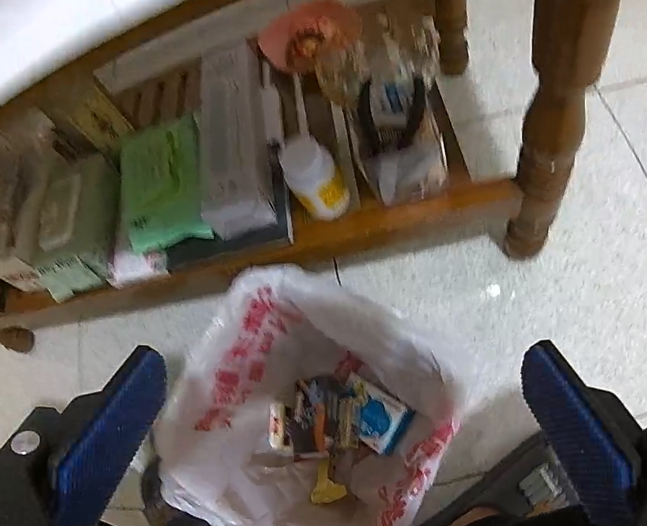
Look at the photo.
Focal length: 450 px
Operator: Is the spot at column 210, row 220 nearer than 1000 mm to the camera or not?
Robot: Yes
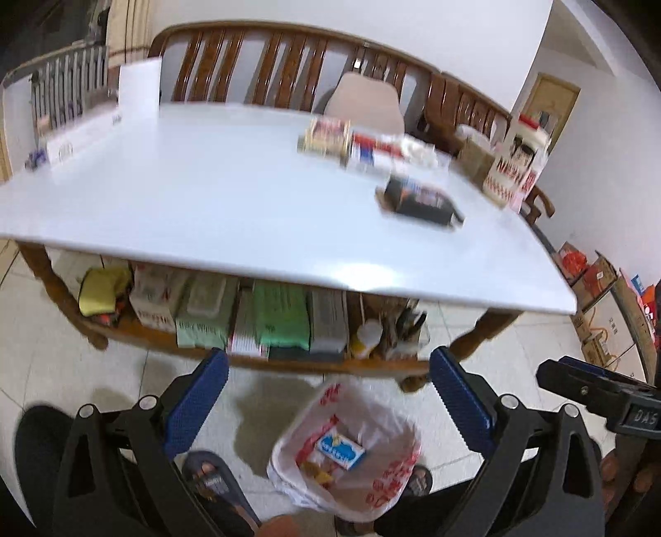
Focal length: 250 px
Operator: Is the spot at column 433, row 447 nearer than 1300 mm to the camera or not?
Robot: Yes
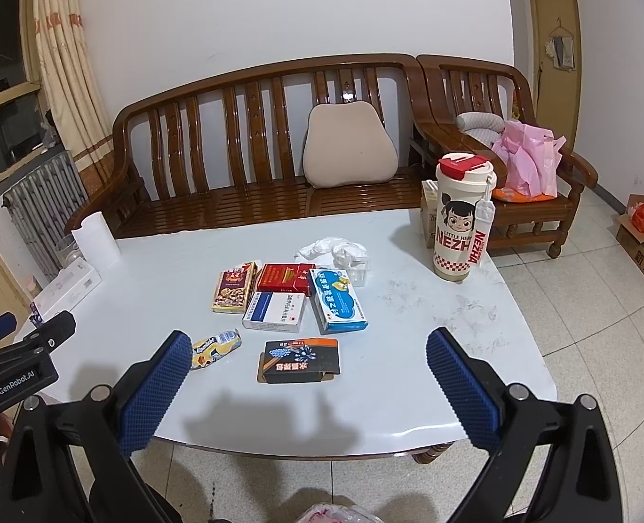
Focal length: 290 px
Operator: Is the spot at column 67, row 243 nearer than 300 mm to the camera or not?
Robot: No
